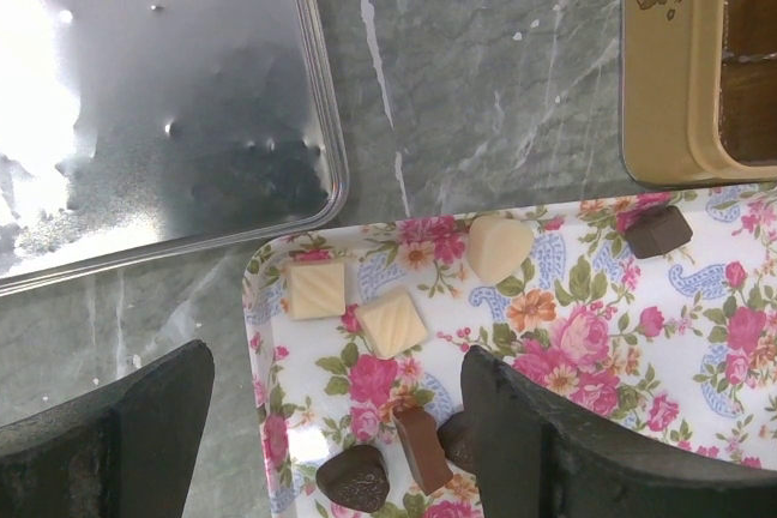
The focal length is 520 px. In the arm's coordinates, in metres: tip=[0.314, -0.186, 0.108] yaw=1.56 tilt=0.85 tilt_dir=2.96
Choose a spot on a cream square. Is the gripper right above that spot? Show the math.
Cream square: at (317, 296)
Where the gripper would land: (308, 321)
Offset right in the image ≈ 0.003 m
Offset up in the image ≈ 0.011 m
Image right, in the arm's axes = (cos(yaw), sin(yaw)) = (cos(1.56), sin(1.56)) = (0.011, 1.000)
Image up, in the arm's axes = (-sin(yaw), cos(yaw)) = (-1.000, 0.011)
Move = offset right * image right + offset up * image up = 0.003 * (0.011, 1.000) + 0.011 * (-1.000, 0.011) = (-0.011, 0.003) m
Goal = tip + move = (0.314, -0.186) + (-0.011, 0.003) = (0.303, -0.183) m
Distance to move = sqrt((-0.011)^2 + 0.003^2) = 0.011 m
Lined up (within 0.02 m)? 0.011 < 0.02, so yes
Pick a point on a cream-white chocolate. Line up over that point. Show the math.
Cream-white chocolate: at (500, 245)
Where the gripper would land: (308, 321)
Offset right in the image ≈ 0.084 m
Offset up in the image ≈ 0.035 m
Image right, in the arm's axes = (cos(yaw), sin(yaw)) = (cos(1.56), sin(1.56)) = (0.011, 1.000)
Image up, in the arm's axes = (-sin(yaw), cos(yaw)) = (-1.000, 0.011)
Move = offset right * image right + offset up * image up = 0.084 * (0.011, 1.000) + 0.035 * (-1.000, 0.011) = (-0.034, 0.084) m
Goal = tip + move = (0.314, -0.186) + (-0.034, 0.084) = (0.280, -0.102) m
Distance to move = sqrt((-0.034)^2 + 0.084^2) = 0.091 m
Lined up before the move (within 0.02 m)? 0.091 >= 0.02, so no
